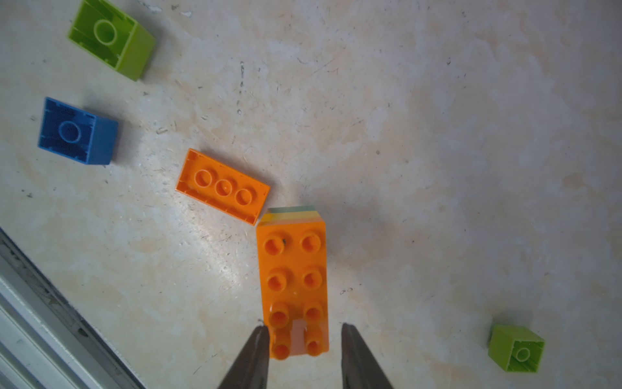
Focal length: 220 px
Tearing strips off a print of this image starting at its bottom, which of the flat orange brick at (223, 187) or the orange studded oblong brick at (293, 286) is torn away first? the orange studded oblong brick
Suppose a depth sensor's output is colored so far things are bright and near things are dark. Which of the orange studded oblong brick at (293, 286) or the flat orange brick at (223, 187) shows up brighter? the flat orange brick
